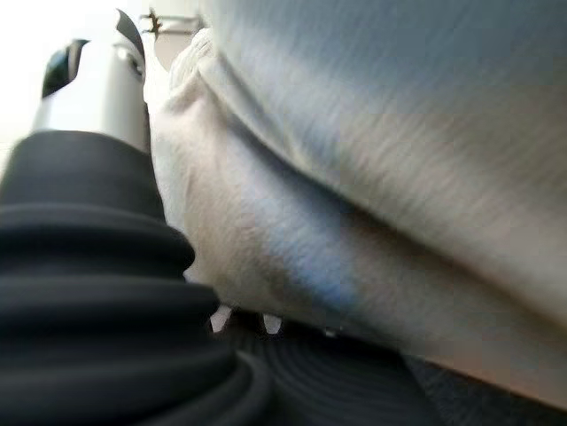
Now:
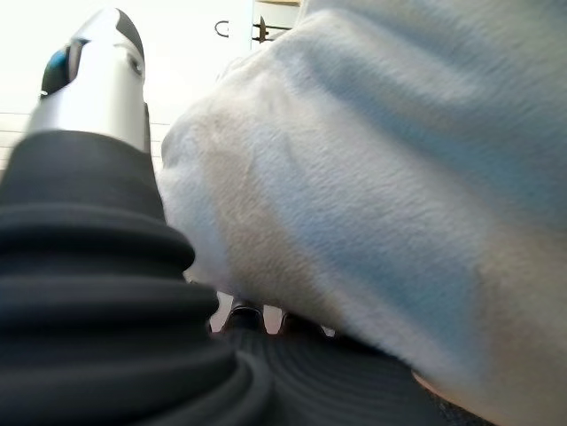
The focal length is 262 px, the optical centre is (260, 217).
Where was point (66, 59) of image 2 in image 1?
on the gripper
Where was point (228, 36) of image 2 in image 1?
hidden
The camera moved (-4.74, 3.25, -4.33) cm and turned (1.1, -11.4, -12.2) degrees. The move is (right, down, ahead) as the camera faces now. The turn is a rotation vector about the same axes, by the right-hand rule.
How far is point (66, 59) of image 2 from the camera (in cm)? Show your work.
Same point in image 1: it moves with the camera, so can't triangulate
Estimated depth ≈ 7.0 cm
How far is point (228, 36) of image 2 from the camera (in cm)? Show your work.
Same point in image 1: hidden, so can't triangulate
Estimated depth ≈ 118.0 cm
